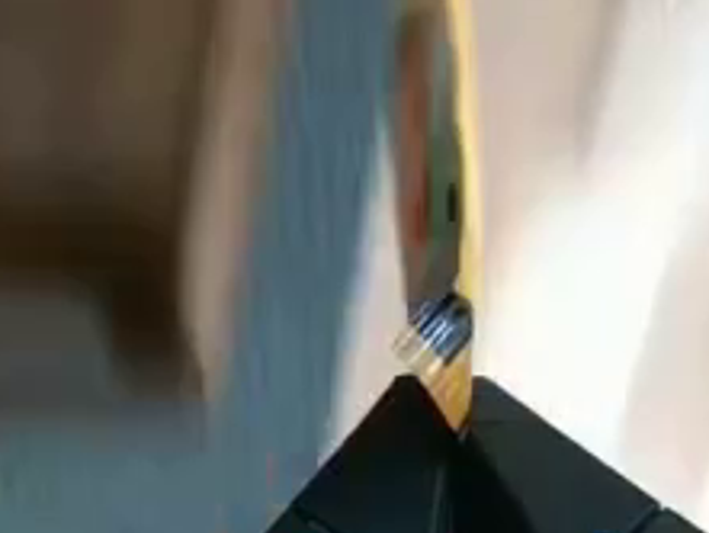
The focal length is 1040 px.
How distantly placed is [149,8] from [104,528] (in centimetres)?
13.0

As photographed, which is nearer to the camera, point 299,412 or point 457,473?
point 457,473

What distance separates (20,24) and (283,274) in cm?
8.0

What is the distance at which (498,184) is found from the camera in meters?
0.248

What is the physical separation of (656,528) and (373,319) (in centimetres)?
18.3

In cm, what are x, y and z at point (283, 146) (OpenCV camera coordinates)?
(-1.5, -2.6, 23.1)

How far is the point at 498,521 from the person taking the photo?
8.3cm

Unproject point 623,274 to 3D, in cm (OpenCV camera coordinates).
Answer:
(6.9, 0.2, 26.7)

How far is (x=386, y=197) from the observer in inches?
9.50

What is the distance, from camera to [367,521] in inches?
2.89

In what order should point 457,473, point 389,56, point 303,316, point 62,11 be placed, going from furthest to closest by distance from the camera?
1. point 303,316
2. point 389,56
3. point 62,11
4. point 457,473

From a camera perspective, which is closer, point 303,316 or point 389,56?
point 389,56

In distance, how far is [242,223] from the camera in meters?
0.236

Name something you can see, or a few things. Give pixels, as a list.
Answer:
- flat yellow sachet [437,165]

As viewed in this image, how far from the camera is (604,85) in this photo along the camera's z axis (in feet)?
0.796

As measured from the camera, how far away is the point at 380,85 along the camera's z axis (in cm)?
23.0

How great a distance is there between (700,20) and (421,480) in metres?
0.192

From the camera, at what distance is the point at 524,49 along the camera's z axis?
0.768 ft
